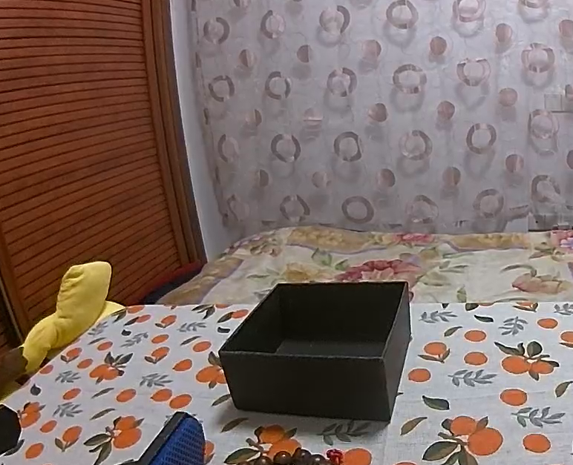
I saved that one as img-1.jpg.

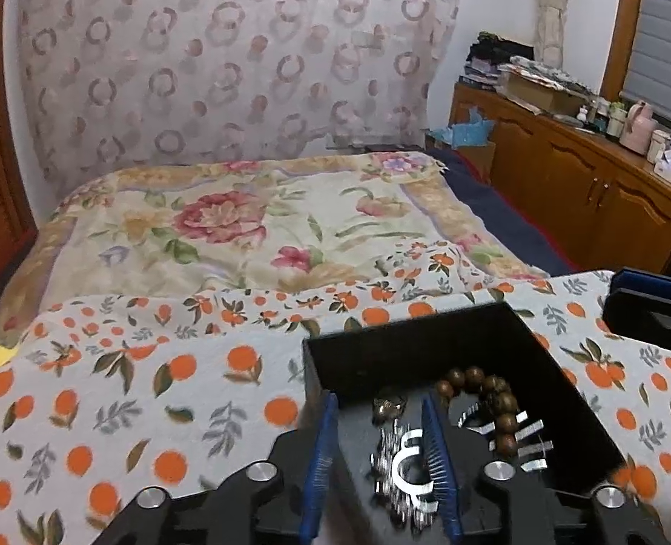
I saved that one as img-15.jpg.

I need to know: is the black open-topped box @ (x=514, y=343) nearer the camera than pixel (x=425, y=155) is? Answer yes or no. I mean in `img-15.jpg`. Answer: yes
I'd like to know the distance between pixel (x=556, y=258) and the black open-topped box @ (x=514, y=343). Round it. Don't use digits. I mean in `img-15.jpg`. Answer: eighty-two centimetres
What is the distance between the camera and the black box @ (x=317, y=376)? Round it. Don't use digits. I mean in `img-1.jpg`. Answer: thirty-one centimetres
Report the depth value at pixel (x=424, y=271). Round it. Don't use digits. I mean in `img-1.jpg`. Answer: one hundred twenty-five centimetres
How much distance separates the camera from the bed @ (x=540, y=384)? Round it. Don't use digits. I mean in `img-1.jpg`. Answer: thirty centimetres
